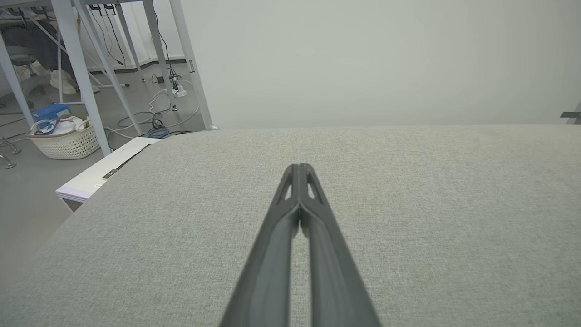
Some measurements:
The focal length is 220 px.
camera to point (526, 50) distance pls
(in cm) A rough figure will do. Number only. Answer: 55
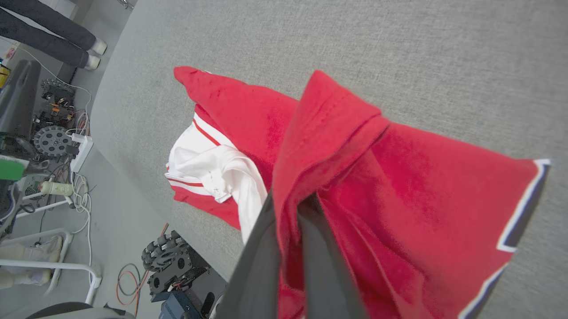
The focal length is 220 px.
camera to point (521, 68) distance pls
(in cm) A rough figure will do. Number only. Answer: 12
